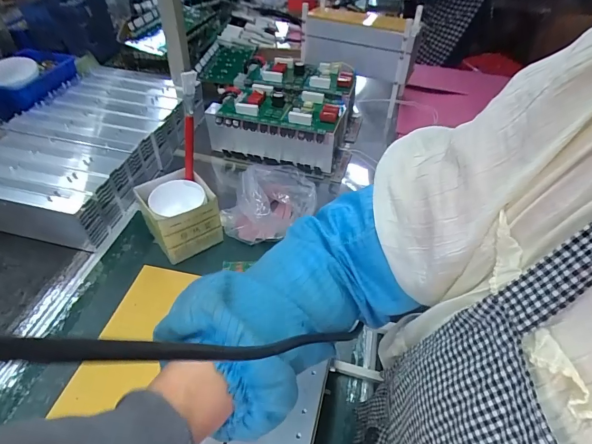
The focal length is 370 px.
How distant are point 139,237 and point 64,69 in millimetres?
547

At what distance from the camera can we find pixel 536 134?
0.651 ft

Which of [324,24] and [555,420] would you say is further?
[324,24]

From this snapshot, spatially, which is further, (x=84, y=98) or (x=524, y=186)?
(x=84, y=98)

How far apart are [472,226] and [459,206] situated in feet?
0.05

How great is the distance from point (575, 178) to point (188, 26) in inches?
52.39

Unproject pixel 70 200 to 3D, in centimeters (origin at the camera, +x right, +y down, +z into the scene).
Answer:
(-38.5, -3.7, 62.8)

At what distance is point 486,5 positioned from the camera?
5.285 feet

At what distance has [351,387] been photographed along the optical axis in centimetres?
50.8

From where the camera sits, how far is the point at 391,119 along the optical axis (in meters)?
1.02

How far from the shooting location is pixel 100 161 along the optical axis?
0.70 m

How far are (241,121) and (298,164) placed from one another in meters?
0.15

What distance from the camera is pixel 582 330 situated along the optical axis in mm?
162

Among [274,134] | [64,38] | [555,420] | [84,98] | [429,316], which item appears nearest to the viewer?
[555,420]

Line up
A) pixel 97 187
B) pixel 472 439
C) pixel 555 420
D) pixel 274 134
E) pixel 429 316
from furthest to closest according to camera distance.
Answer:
1. pixel 274 134
2. pixel 97 187
3. pixel 429 316
4. pixel 472 439
5. pixel 555 420

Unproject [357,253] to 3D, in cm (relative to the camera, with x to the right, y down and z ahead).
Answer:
(4.7, 2.4, 28.5)

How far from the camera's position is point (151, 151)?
806mm

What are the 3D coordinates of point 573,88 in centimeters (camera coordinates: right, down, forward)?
(14.2, -6.8, 18.8)

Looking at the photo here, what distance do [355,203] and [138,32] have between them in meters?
1.11

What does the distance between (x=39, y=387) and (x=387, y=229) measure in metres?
0.53

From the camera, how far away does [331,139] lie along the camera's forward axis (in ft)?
2.48

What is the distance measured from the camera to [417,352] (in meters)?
0.24

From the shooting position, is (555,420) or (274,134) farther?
(274,134)
